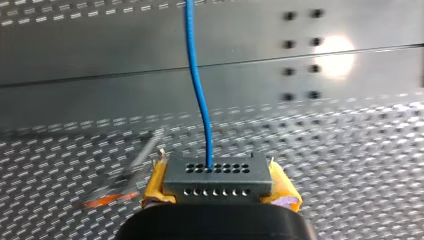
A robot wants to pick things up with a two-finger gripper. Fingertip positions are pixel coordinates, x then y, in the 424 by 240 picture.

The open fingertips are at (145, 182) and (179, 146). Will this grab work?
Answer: No

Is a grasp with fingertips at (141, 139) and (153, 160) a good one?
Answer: Yes

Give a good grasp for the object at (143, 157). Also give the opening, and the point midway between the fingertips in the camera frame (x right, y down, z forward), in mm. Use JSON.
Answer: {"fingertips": [[136, 143], [157, 157]], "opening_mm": 31, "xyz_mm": [-82, 27, 370]}

